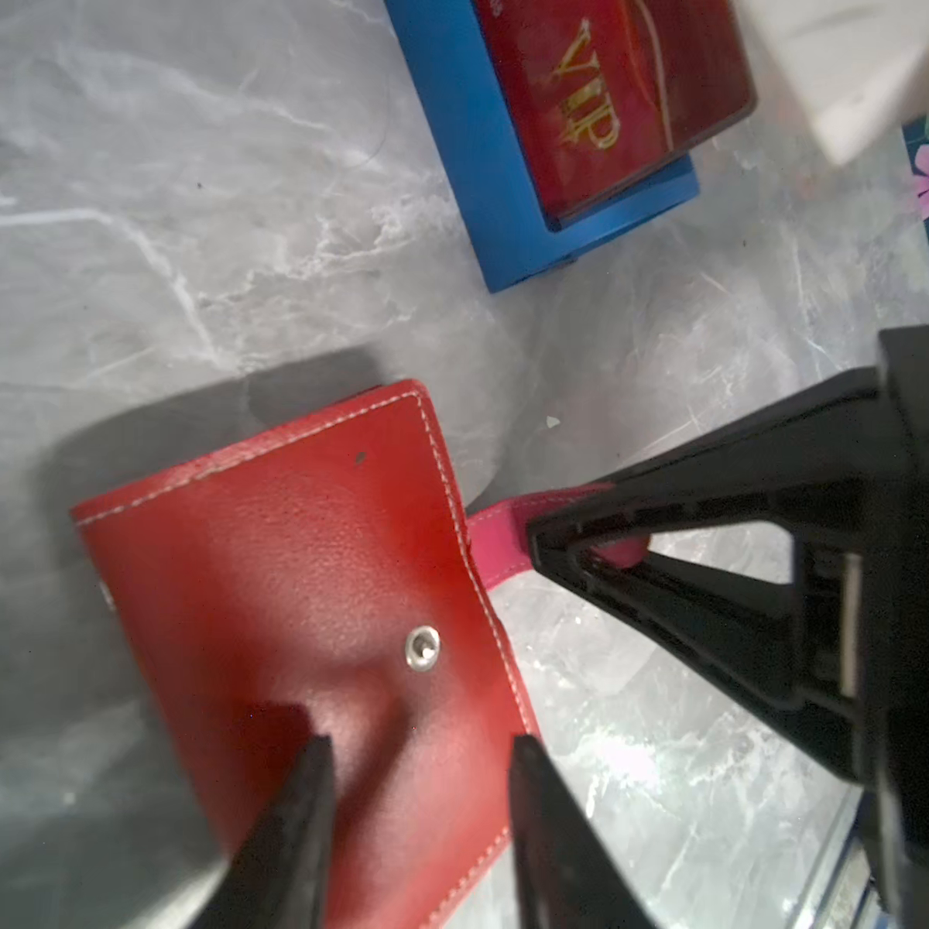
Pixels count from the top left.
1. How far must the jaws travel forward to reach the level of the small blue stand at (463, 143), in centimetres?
10.7 centimetres
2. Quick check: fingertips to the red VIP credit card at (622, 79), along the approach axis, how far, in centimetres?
10.2 centimetres
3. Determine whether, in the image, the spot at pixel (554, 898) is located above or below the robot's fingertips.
below
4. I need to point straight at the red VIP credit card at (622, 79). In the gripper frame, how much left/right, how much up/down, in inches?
right: 2.1 inches / up: 4.4 inches
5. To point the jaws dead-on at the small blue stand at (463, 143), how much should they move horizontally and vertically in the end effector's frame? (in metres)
right: 0.012 metres / up: 0.099 metres
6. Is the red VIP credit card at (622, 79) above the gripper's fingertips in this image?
yes
